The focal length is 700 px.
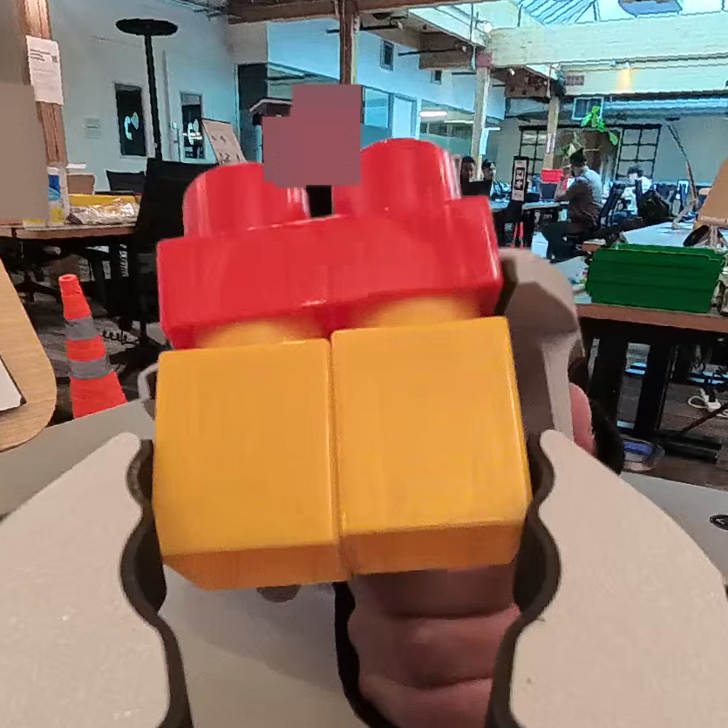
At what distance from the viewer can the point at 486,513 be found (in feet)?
0.359

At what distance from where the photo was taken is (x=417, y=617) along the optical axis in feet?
0.622

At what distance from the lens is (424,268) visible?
5.18 inches

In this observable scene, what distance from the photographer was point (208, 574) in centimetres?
11.8

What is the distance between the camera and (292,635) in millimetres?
420

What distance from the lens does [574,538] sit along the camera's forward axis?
0.310ft

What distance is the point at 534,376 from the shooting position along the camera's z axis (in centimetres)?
16.6
